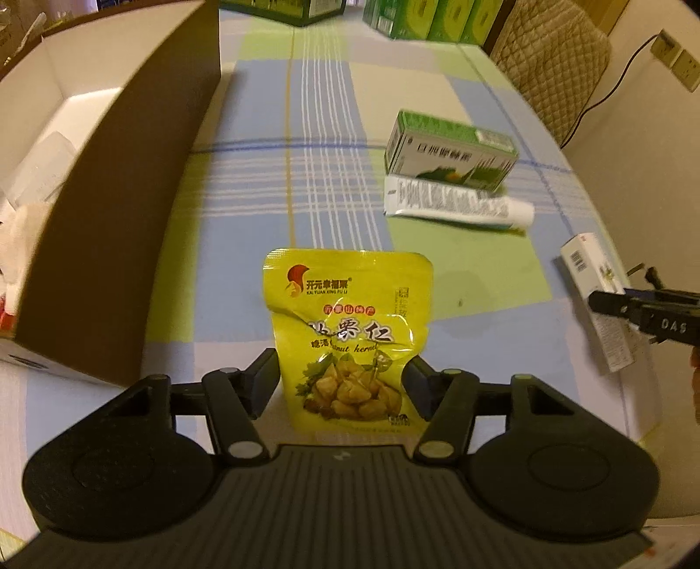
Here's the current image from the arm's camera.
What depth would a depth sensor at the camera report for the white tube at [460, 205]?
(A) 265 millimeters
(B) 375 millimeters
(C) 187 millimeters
A
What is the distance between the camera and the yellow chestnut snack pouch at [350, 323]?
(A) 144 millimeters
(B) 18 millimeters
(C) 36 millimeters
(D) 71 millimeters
A
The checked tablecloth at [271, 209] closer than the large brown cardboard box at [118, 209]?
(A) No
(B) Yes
A
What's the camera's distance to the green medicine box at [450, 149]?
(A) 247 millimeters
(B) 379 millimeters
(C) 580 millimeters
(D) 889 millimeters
A
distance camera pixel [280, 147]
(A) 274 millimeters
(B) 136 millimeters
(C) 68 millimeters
A
